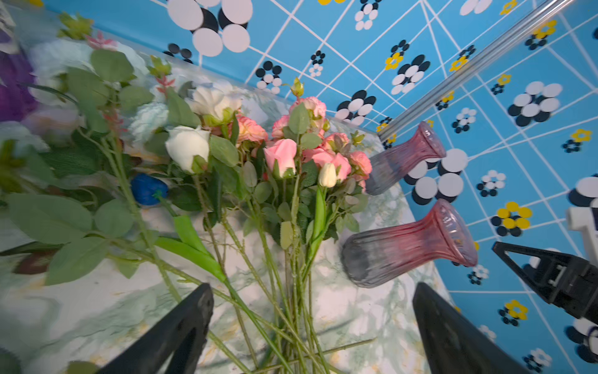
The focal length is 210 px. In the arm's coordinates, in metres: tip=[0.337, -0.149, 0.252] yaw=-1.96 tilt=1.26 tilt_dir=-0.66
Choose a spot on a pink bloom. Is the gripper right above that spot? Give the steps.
Pink bloom: at (281, 152)
Spot straight below the gripper: (173, 333)
Offset right in the image ≈ 0.050 m
Offset up in the image ≈ 0.220 m
Image right, in the arm's axes = (cos(yaw), sin(yaw)) = (cos(-1.96), sin(-1.96)) = (-0.379, -0.925)
Image up, in the arm's axes = (-sin(yaw), cos(yaw)) = (0.925, -0.379)
Move = offset right · image right + offset up · image up = 0.050 · (-0.379, -0.925) + 0.220 · (0.925, -0.379) = (0.185, -0.130) m
New position = tip + move = (0.337, -0.149) + (0.185, -0.130) = (0.522, -0.279) m
Length of the move = √(0.185² + (-0.130)²) = 0.226 m
Lined up (within 0.02 m)? 0.226 ≥ 0.02, so no
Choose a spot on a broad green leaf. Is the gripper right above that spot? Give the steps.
Broad green leaf: at (82, 255)
Spot straight below the gripper: (173, 333)
Offset right in the image ≈ -0.103 m
Offset up in the image ≈ 0.046 m
Image right, in the arm's axes = (cos(yaw), sin(yaw)) = (cos(-1.96), sin(-1.96)) = (-0.379, -0.925)
Image up, in the arm's axes = (-sin(yaw), cos(yaw)) = (0.925, -0.379)
Move = offset right · image right + offset up · image up = -0.103 · (-0.379, -0.925) + 0.046 · (0.925, -0.379) = (0.082, 0.078) m
New position = tip + move = (0.337, -0.149) + (0.082, 0.078) = (0.419, -0.071) m
Length of the move = √(0.082² + 0.078²) = 0.113 m
Lined up (within 0.02 m)? 0.113 ≥ 0.02, so no
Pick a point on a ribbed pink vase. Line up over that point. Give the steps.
Ribbed pink vase: at (381, 253)
Spot straight below the gripper: (173, 333)
Offset right in the image ≈ 0.293 m
Offset up in the image ≈ 0.124 m
Image right, in the arm's axes = (cos(yaw), sin(yaw)) = (cos(-1.96), sin(-1.96)) = (-0.379, -0.925)
Image up, in the arm's axes = (-sin(yaw), cos(yaw)) = (0.925, -0.379)
Move = offset right · image right + offset up · image up = 0.293 · (-0.379, -0.925) + 0.124 · (0.925, -0.379) = (0.004, -0.318) m
New position = tip + move = (0.337, -0.149) + (0.004, -0.318) = (0.341, -0.467) m
Length of the move = √(0.004² + (-0.318)²) = 0.318 m
Lined up before moving (within 0.02 m)? 0.318 ≥ 0.02, so no
